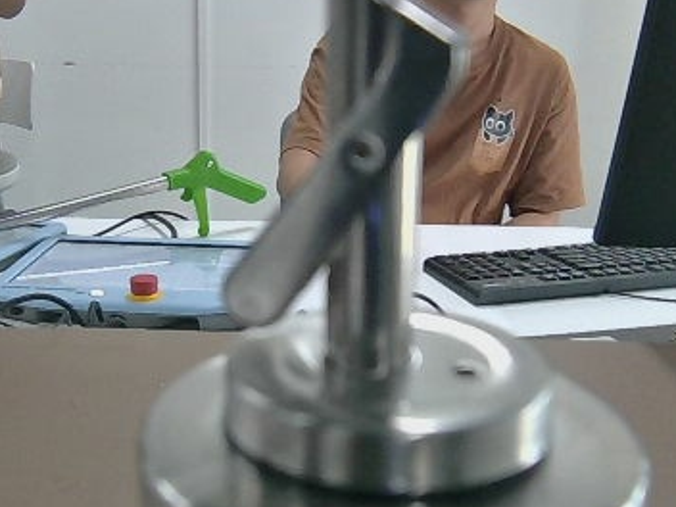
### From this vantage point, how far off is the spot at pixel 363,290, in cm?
17.4 centimeters

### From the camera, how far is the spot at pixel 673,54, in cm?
67.6 centimeters

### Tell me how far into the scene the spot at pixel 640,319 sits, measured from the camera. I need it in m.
0.964 meters

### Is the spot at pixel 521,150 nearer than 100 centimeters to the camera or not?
No

